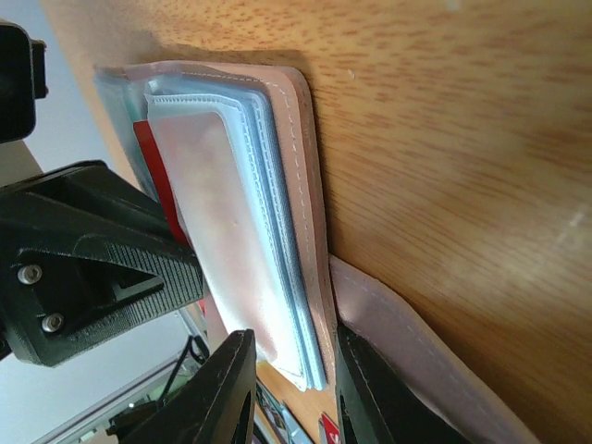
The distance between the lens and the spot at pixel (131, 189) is 15.3 cm.
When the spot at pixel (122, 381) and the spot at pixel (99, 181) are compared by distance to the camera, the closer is the spot at pixel (99, 181).
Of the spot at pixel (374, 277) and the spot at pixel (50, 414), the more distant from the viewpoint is the spot at pixel (50, 414).
